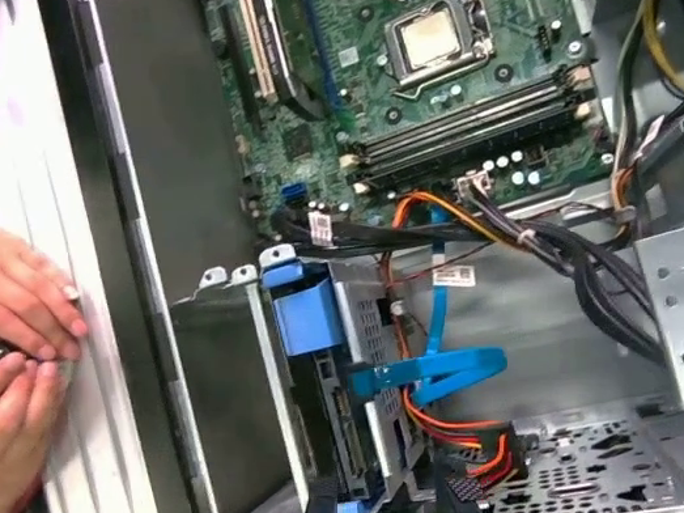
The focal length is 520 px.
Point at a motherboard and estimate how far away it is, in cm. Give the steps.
Pixel: (374, 90)
Opposite edges: (232, 113), (588, 52)
Size in pixels = √((588 − 232)² + (113 − 52)²) = 361 px
Actual size ≈ 24.9 cm
Depth = focal length × actual size ÷ size in pixels = 520 × 24.9 ÷ 361 = 35.9 cm
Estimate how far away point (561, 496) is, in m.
0.24
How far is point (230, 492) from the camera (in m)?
0.26
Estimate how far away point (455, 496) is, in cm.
14.2
